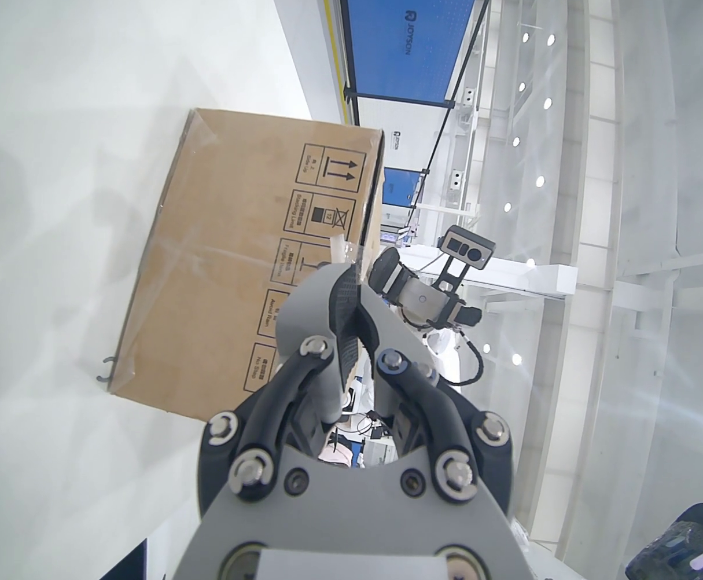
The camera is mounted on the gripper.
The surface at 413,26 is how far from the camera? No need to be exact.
199 centimeters

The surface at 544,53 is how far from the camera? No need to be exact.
519 centimeters

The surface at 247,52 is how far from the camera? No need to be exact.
27 centimeters

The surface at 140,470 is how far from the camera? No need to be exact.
24 centimeters

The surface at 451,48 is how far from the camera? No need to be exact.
210 centimeters

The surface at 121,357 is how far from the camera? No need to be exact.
20 centimeters

